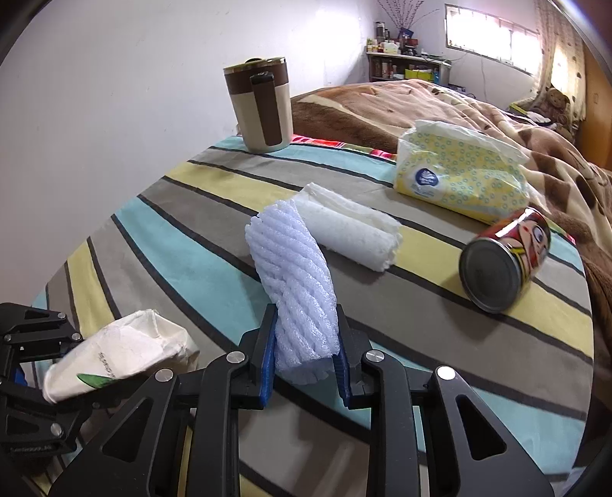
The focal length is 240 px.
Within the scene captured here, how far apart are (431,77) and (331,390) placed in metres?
2.257

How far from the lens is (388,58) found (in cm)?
156.4

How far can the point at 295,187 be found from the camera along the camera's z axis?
0.238 meters

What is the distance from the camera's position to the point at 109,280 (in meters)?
0.174

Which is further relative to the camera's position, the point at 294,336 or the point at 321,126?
the point at 321,126

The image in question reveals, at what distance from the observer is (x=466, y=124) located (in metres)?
0.509

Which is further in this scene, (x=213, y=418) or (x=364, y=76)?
(x=364, y=76)

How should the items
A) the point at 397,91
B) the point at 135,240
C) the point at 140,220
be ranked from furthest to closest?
the point at 397,91
the point at 140,220
the point at 135,240

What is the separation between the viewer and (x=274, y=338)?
0.095 meters

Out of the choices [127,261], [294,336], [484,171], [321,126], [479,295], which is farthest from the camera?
[321,126]

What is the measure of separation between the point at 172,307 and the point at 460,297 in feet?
0.665

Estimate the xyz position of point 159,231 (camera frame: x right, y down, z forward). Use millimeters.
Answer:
(-153, -19, 215)

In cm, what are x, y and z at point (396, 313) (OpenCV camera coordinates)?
(5.6, 4.0, 13.4)

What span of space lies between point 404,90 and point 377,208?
0.847 m

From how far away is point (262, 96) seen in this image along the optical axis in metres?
0.224

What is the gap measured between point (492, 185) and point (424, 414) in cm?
19.2

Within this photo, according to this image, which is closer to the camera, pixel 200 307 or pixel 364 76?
pixel 200 307

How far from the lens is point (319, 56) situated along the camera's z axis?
1.276 metres

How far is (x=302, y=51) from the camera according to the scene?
1160mm

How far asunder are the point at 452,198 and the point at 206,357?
0.228m

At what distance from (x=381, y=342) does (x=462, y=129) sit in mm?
210

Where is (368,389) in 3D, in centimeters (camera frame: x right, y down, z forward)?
(2.1, 4.6, 6.7)

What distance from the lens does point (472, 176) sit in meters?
0.172
